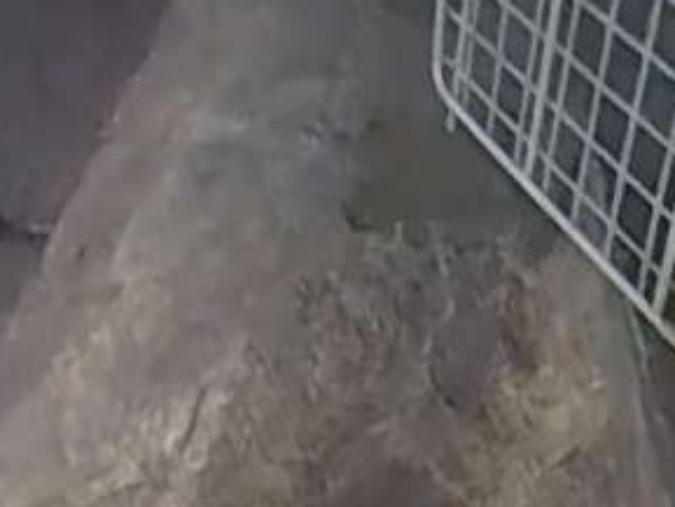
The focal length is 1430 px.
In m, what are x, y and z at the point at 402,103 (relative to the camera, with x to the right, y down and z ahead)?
(0.046, -0.106, 1.016)

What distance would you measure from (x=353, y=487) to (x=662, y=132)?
27.0 cm

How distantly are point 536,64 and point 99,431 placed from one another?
0.347m

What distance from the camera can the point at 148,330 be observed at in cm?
94.9

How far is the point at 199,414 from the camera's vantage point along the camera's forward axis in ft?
2.891

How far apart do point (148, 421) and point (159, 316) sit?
9.1cm

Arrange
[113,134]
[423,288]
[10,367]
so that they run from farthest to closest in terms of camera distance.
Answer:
[113,134]
[10,367]
[423,288]

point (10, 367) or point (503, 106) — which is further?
point (10, 367)

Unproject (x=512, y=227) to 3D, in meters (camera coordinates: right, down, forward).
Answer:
(0.110, -0.016, 0.900)

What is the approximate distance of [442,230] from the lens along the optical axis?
91.8 centimetres

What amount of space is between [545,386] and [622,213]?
0.423 ft

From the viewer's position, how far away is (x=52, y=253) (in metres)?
1.128

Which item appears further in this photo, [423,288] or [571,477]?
[423,288]

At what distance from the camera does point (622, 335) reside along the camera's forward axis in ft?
2.787

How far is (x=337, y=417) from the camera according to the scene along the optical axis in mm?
849

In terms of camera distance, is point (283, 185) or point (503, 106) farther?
point (283, 185)

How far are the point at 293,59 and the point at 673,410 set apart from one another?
544mm

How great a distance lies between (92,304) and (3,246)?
5.46 inches

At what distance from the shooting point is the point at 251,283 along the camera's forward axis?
0.943 m

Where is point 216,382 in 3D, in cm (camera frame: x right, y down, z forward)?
(-7.6, 8.0, 88.8)

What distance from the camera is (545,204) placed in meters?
0.861

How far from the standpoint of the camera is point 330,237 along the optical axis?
0.944 meters

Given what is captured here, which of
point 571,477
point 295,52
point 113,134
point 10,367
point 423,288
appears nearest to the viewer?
point 571,477
